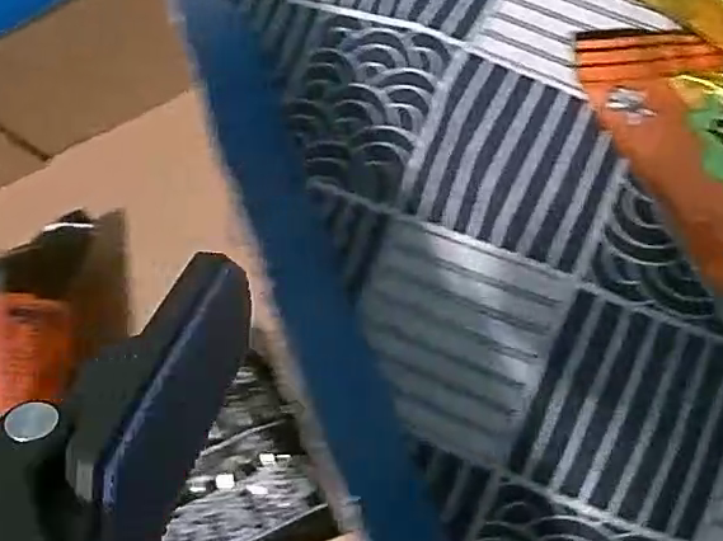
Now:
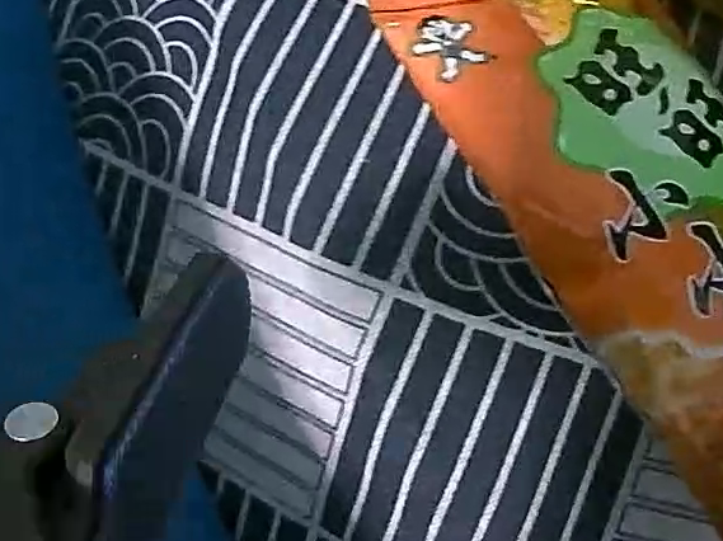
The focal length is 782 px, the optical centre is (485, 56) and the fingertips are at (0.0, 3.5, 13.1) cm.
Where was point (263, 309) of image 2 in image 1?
[468, 298]
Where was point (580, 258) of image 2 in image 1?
[722, 240]
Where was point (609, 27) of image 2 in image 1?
out of view
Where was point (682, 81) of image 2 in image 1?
out of view
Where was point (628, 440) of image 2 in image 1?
out of view
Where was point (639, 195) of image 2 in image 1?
out of view
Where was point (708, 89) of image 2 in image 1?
out of view
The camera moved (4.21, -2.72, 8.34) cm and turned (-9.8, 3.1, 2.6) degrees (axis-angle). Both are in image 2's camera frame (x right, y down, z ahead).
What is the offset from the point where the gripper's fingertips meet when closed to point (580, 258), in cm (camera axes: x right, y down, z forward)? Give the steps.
In image 1: (722, 240)
Lens distortion: significant, but it mostly cancels in the depth
With the camera's turn undone = (722, 240) rotated by (9.8, -3.1, -2.6) degrees = (676, 92)
Shift in y = 92 - 258 = -166 px
Pixels from centre = 92 - 56 = 36 px
Depth = (focal length * move down - pixels from centre * move ahead) / shift = (782 * (-2.72) - 36 * 8.34) / (-166) = (-2127.04 - 300.24) / (-166) = -2427.28 / (-166) = 14.6 cm
Right of the camera = (x - centre x) * depth / focal length = (580 - 485) * 14.6 / 782 = 1.8 cm
Down from the camera = (y - centre y) * depth / focal length = (258 - 56) * 14.6 / 782 = 3.8 cm
Offset = (right, down, depth) - fingertips = (1.8, 3.8, 14.6) - (0.0, 3.5, 13.1) = (1.8, 0.3, 1.5) cm
If I closed now, would that point be between the fingertips? maybe
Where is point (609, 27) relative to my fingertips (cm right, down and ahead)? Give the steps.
In image 1: out of view, so can't triangulate
Estimated depth ~ 18.6 cm
Right of the camera = (x - centre x) * depth / focal length = (609 - 485) * 18.6 / 782 = 2.9 cm
Down from the camera = (y - centre y) * depth / focal length = (27 - 56) * 18.6 / 782 = -0.7 cm
Offset = (right, down, depth) - fingertips = (2.9, -0.7, 18.6) - (0.0, 3.5, 13.1) = (2.9, -4.2, 5.5) cm
If I closed now, would that point be between the fingertips? no
